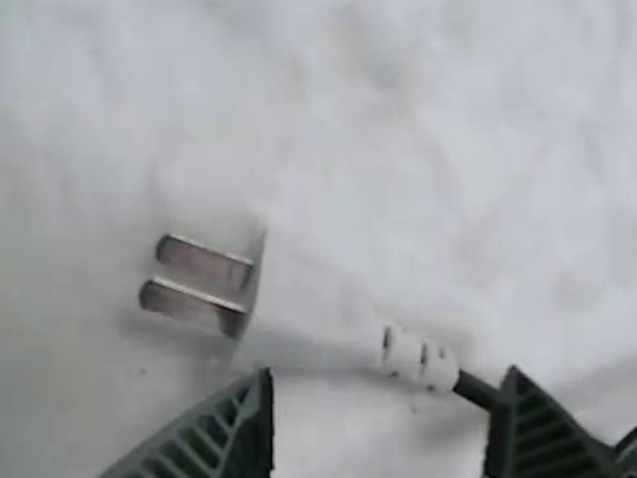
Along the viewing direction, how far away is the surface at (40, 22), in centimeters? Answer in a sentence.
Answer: The surface at (40, 22) is at a depth of 12.3 cm.
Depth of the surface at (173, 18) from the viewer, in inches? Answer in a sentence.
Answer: In camera coordinates, the surface at (173, 18) has a depth of 4.8 in.
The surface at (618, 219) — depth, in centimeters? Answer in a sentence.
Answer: The surface at (618, 219) has a depth from the camera of 12.3 cm.
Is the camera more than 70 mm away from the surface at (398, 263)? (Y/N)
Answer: Y.
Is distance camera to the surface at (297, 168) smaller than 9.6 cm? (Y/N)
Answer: N.
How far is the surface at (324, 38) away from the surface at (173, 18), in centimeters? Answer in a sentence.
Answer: The surface at (324, 38) and the surface at (173, 18) are 2.5 cm apart.
